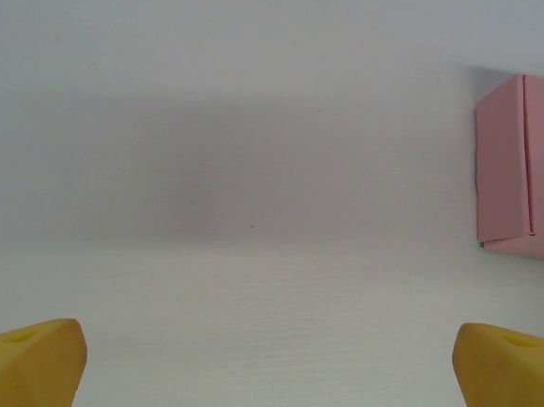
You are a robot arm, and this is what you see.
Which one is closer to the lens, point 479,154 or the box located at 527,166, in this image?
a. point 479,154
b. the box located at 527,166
b.
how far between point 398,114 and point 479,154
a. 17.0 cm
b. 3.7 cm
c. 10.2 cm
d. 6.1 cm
d.
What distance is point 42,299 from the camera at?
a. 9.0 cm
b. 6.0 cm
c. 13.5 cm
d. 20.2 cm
d.
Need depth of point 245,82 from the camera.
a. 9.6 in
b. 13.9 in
a.
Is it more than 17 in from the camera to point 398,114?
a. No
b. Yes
a.
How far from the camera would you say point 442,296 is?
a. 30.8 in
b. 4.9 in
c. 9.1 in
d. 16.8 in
c.
